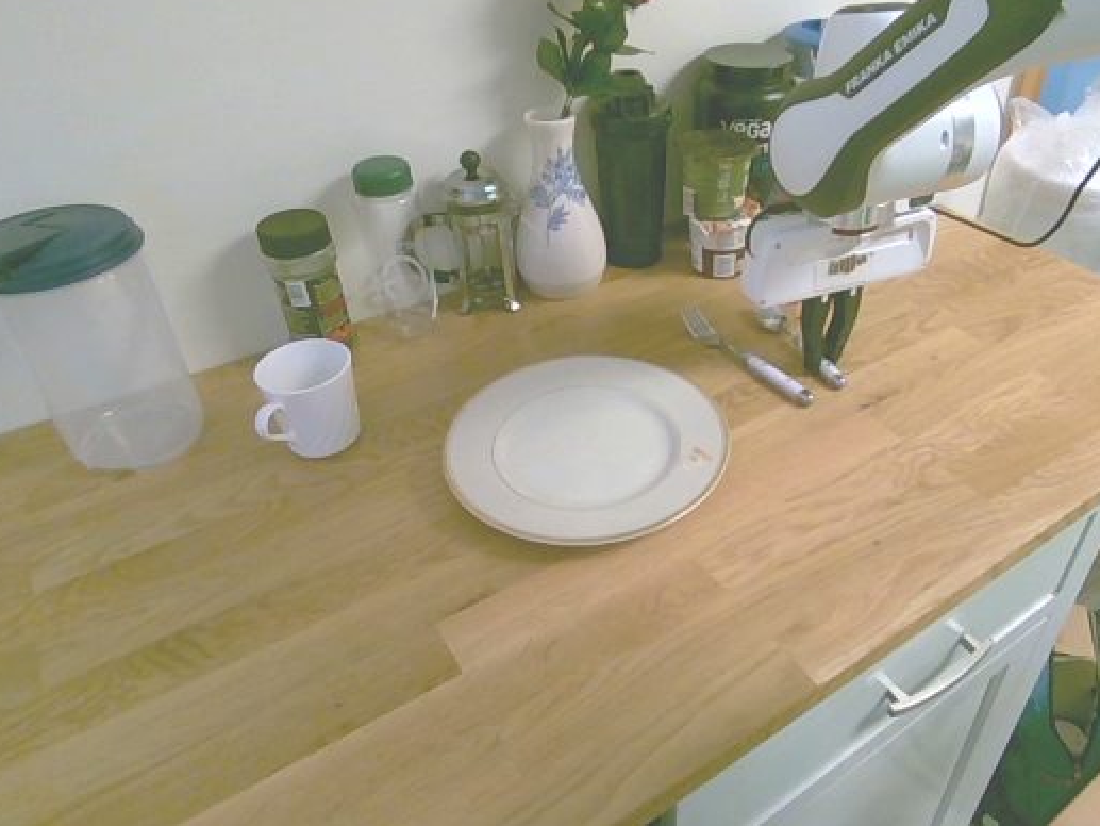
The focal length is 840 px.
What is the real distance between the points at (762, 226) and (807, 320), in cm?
13.1
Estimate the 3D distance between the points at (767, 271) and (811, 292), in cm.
6.2
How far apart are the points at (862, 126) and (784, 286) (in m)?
0.236
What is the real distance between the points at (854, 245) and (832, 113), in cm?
23.2
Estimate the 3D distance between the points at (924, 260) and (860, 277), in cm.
7.4
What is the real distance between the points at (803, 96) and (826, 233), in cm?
18.5
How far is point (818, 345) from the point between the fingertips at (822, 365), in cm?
3.9
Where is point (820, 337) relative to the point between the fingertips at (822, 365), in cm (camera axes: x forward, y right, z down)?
-3.8, -1.1, -2.7
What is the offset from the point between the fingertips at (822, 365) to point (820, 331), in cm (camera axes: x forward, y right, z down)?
-4.3, -1.2, -3.3
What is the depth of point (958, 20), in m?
0.475
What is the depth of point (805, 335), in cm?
85.1
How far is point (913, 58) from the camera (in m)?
0.506
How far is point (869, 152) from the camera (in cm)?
56.1
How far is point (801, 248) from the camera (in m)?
0.760
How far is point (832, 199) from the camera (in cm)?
60.1
